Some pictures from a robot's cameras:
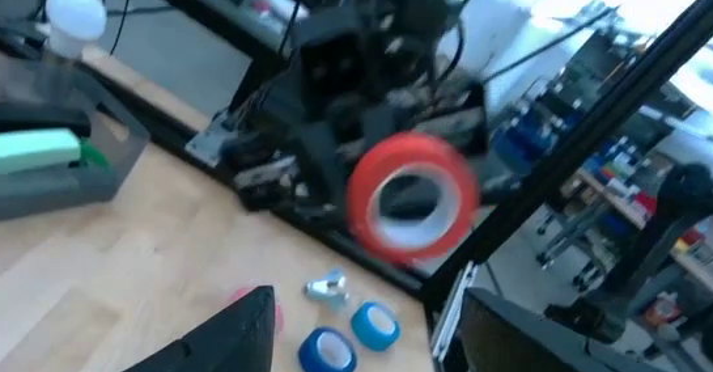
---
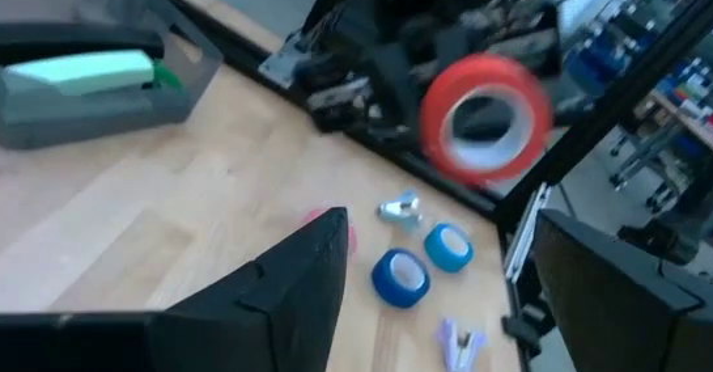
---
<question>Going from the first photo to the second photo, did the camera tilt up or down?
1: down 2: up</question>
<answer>1</answer>
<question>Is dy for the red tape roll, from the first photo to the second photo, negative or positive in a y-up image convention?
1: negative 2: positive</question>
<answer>2</answer>
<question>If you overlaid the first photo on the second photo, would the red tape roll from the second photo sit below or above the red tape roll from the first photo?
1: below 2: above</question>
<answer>2</answer>
